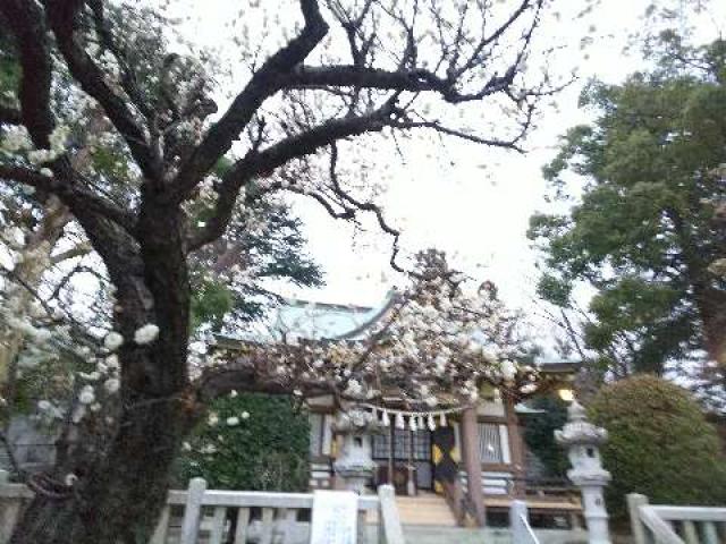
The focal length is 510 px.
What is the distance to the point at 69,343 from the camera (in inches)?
190

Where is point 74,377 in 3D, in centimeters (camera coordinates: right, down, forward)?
(-294, 108, 522)

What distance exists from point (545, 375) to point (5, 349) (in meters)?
10.1

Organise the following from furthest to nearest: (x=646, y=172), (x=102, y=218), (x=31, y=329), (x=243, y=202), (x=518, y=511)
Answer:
(x=646, y=172)
(x=243, y=202)
(x=518, y=511)
(x=102, y=218)
(x=31, y=329)

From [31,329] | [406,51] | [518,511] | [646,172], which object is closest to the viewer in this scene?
[31,329]

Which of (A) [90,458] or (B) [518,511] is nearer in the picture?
(A) [90,458]

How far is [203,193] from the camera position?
24.3 feet

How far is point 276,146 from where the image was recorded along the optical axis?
12.8 feet

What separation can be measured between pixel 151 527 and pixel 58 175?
7.76 feet

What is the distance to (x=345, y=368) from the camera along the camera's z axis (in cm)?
580

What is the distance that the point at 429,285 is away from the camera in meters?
5.86

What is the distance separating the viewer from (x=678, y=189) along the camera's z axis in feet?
43.3

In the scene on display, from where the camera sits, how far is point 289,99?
262 inches

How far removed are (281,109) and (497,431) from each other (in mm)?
10164

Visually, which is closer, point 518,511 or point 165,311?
point 165,311

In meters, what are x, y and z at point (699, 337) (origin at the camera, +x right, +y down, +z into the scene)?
(9.00, 1.75, 13.71)

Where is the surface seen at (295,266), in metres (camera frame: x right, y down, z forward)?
(-2.58, -0.19, 19.55)

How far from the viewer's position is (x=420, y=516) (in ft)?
38.2

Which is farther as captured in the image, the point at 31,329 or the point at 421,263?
the point at 421,263

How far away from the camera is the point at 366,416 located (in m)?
6.61

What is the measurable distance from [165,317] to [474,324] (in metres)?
4.59

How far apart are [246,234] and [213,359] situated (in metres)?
4.40

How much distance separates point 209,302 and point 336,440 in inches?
198
